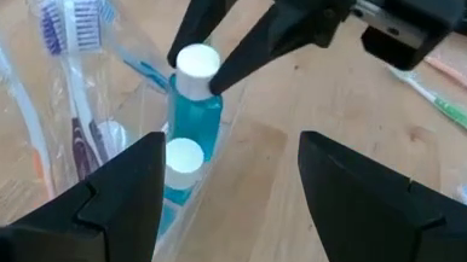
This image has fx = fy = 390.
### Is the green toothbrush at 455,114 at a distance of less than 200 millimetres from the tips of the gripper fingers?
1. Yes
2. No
2.

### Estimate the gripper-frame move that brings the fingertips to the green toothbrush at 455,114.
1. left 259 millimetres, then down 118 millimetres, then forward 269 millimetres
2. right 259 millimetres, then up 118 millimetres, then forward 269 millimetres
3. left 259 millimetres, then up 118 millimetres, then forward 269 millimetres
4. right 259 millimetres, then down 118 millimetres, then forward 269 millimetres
4.

